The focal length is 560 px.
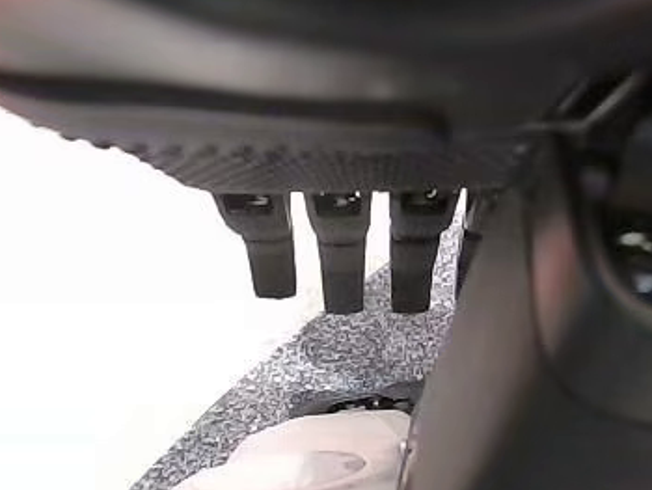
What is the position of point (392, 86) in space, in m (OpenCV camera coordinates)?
(0.007, -0.016, 0.061)

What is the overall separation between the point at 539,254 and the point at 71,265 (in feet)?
1.832

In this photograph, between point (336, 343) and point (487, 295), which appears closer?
point (487, 295)

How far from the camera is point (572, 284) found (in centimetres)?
6.3

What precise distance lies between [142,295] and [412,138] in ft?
1.695

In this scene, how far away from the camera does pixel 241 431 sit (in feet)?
1.658

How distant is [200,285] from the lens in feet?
1.798

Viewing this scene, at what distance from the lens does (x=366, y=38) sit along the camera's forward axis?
57 mm

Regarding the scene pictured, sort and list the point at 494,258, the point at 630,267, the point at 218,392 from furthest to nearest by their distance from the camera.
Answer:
the point at 218,392, the point at 494,258, the point at 630,267

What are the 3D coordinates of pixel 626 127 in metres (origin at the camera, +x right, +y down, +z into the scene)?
(0.031, -0.012, 0.058)

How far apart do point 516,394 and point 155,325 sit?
19.79 inches

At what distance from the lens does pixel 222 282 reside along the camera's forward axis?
1.802 feet

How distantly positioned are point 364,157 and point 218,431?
1.572 feet

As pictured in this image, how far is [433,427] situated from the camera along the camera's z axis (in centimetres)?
10.3

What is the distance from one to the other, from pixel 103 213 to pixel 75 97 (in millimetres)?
535

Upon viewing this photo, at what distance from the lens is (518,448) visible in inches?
3.09

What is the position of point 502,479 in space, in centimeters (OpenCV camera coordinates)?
(2.8, 3.7, 8.4)

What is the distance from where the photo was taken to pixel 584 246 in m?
0.061

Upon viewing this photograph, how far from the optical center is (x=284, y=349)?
528 mm

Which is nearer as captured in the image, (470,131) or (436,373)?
(470,131)

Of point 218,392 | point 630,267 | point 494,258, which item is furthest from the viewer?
point 218,392

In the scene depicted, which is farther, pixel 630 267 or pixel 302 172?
pixel 302 172

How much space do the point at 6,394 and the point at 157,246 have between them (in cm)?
19.2
